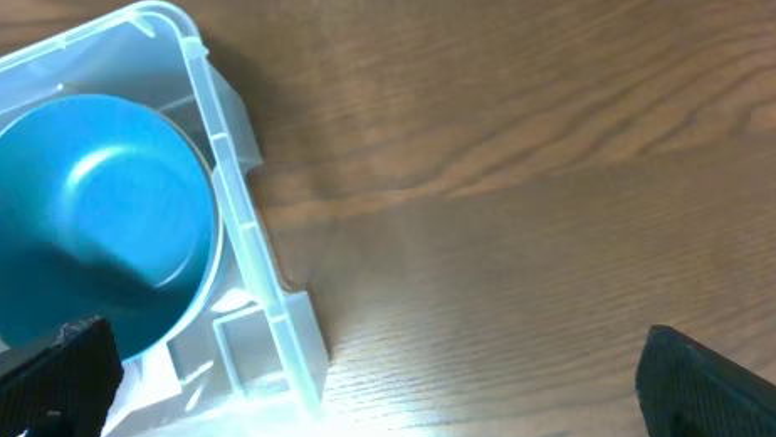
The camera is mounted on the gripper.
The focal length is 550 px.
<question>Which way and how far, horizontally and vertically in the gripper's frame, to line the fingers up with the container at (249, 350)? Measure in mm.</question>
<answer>Move the gripper 93 mm to the left and 227 mm down.</answer>
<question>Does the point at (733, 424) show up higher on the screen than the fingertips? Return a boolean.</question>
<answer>False.</answer>
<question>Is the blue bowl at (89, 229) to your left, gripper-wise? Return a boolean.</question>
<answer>True</answer>
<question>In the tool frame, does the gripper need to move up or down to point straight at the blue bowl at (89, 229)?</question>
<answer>It's down in the gripper's frame.</answer>
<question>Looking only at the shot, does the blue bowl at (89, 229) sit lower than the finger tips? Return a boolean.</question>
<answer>False.</answer>
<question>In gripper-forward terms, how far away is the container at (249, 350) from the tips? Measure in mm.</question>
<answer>About 244 mm, forward only.</answer>
